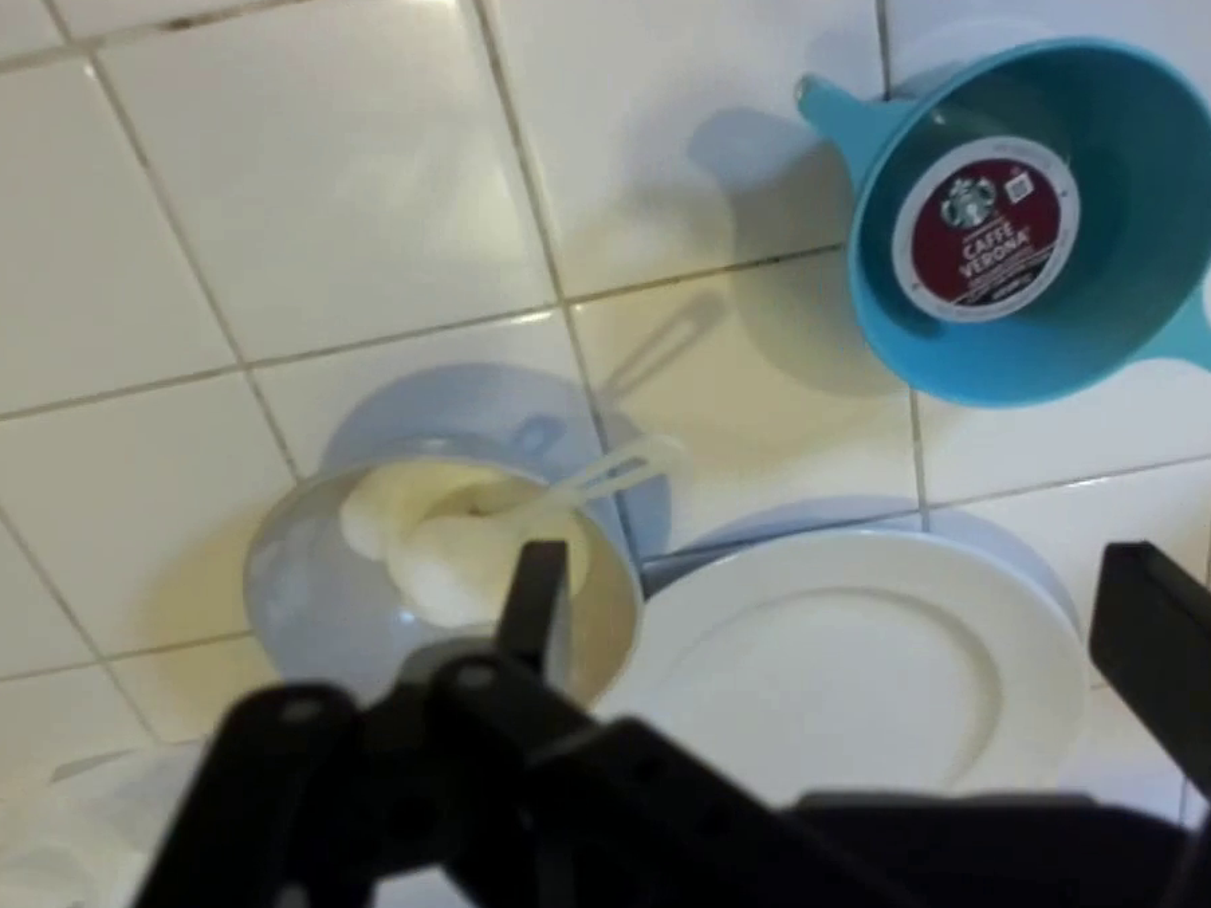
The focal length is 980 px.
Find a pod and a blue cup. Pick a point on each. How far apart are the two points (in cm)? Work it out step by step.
Pod: pixel (986, 231), depth ≈ 26.8 cm
Blue cup: pixel (1174, 184), depth ≈ 26.0 cm
Difference in the image plane ≈ 4.8 cm
Depth difference = 26.8 − 26.0 = 0.8 cm
Distance = √(difference in the image plane² + depth difference²) = √(4.8² + 0.8²) = 4.9 cm
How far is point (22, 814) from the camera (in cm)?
44.1
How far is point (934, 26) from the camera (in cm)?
28.4
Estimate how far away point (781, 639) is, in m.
0.396
